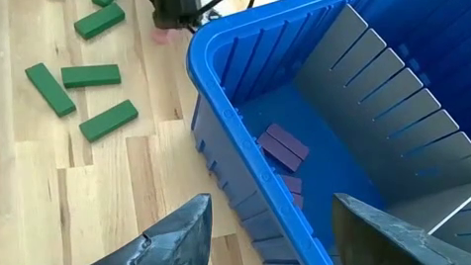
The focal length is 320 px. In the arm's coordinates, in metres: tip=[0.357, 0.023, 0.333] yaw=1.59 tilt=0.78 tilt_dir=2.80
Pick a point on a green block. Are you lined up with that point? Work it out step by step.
Green block: at (38, 74)
Spot straight below the gripper: (165, 252)
Error right in the image: about -0.189 m
Error up in the image: about 0.225 m
Image right, in the arm's axes = (cos(yaw), sin(yaw)) = (cos(1.59), sin(1.59)) = (-0.019, 1.000)
Image up, in the arm's axes = (-sin(yaw), cos(yaw)) = (-1.000, -0.019)
Move = error right * image right + error up * image up = -0.189 * (-0.019, 1.000) + 0.225 * (-1.000, -0.019) = (-0.221, -0.193) m
Target = tip + move = (0.357, 0.023) + (-0.221, -0.193) = (0.136, -0.170) m
Distance to move = sqrt((-0.221)^2 + (-0.193)^2) = 0.293 m
Lined up (within 0.02 m)? 0.293 >= 0.02, so no
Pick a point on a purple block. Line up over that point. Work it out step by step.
Purple block: at (275, 149)
Spot straight below the gripper: (165, 252)
Error right in the image: about 0.157 m
Error up in the image: about 0.158 m
Image right, in the arm's axes = (cos(yaw), sin(yaw)) = (cos(1.59), sin(1.59)) = (-0.019, 1.000)
Image up, in the arm's axes = (-sin(yaw), cos(yaw)) = (-1.000, -0.019)
Move = error right * image right + error up * image up = 0.157 * (-0.019, 1.000) + 0.158 * (-1.000, -0.019) = (-0.161, 0.154) m
Target = tip + move = (0.357, 0.023) + (-0.161, 0.154) = (0.196, 0.177) m
Distance to move = sqrt((-0.161)^2 + 0.154^2) = 0.223 m
Lined up to begin with (within 0.02 m)? 0.223 >= 0.02, so no
